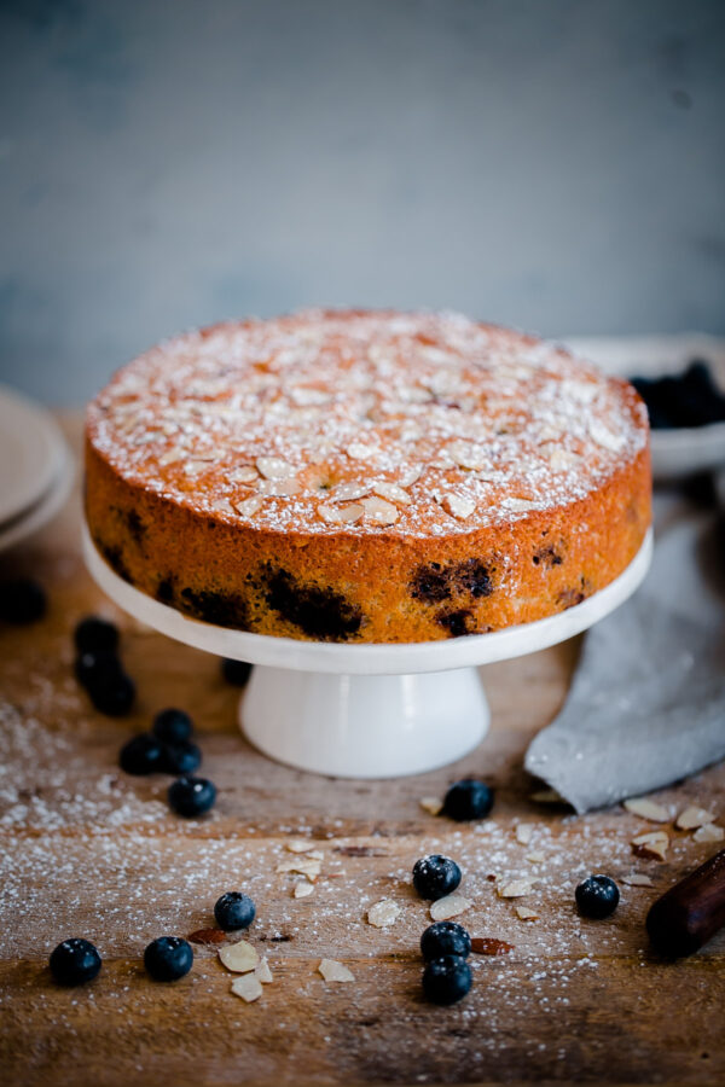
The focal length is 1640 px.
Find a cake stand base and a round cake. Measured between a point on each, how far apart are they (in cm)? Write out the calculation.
Cake stand base: at (365, 720), depth ≈ 70.0 cm
Round cake: at (366, 475), depth ≈ 63.5 cm
Gap across the image ≈ 10.2 cm
Depth gap = 70.0 - 63.5 = 6.5 cm
Straight-line distance = √(gap across the image² + depth gap²) = √(10.2² + 6.5²) = 12.1 cm
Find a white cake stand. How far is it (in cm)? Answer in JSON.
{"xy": [364, 680], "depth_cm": 69.4}
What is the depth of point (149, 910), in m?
0.629
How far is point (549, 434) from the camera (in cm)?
66.1
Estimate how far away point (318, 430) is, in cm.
66.2
